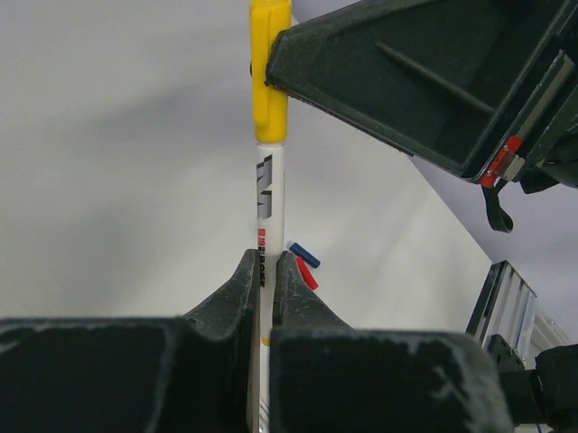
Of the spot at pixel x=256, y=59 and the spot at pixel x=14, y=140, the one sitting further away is the spot at pixel x=14, y=140.
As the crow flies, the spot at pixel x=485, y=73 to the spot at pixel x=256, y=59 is 8 centimetres.
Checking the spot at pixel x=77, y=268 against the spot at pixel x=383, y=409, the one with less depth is the spot at pixel x=383, y=409.
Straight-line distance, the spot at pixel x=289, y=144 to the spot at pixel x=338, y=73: 40 centimetres.
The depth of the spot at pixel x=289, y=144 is 50 centimetres.
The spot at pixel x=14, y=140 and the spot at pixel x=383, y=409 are 38 centimetres apart.
